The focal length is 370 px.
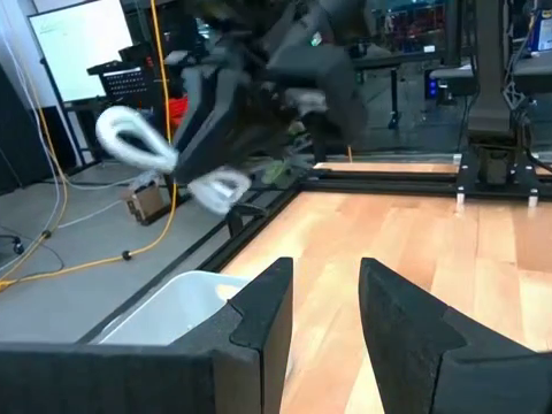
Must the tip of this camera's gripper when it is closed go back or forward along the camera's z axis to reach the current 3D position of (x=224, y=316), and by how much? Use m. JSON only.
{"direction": "back", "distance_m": 0.040}

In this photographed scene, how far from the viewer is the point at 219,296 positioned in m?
0.412

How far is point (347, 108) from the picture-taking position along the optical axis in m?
0.227

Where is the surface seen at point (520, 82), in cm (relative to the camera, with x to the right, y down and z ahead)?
(67.6, -34.5, 99.5)

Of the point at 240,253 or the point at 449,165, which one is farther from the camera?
the point at 449,165

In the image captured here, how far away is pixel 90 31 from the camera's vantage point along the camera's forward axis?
14.442 feet

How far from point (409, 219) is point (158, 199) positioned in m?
3.327

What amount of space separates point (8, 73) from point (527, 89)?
5736 millimetres

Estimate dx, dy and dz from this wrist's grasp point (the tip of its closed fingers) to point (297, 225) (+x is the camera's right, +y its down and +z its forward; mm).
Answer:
(26, 16, 598)

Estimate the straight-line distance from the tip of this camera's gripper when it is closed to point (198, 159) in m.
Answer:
0.166

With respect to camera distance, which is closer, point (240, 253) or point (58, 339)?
point (240, 253)

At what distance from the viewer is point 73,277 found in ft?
9.153

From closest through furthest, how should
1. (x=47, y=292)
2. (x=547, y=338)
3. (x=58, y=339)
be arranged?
(x=547, y=338) → (x=58, y=339) → (x=47, y=292)

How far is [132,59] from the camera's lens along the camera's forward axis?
3073 mm

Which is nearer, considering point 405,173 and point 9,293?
point 405,173

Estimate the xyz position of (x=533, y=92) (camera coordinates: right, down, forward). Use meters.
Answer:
(0.707, -0.315, 0.988)

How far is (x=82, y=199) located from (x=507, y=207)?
4.729 metres

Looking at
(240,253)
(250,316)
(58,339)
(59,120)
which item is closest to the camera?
(250,316)

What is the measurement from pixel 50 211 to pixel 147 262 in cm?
221.3

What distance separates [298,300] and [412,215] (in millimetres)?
298

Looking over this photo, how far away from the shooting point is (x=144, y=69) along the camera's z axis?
120.86 inches

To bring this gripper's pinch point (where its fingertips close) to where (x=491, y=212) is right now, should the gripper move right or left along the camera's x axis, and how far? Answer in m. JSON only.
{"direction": "right", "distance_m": 0.359}

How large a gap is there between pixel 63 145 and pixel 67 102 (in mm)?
724

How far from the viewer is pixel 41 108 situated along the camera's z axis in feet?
16.733

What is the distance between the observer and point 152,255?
2.927 meters

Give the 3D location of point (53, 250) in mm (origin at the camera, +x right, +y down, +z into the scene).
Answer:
(-1931, 376, 3287)

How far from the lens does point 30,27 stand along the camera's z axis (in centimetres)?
462.2
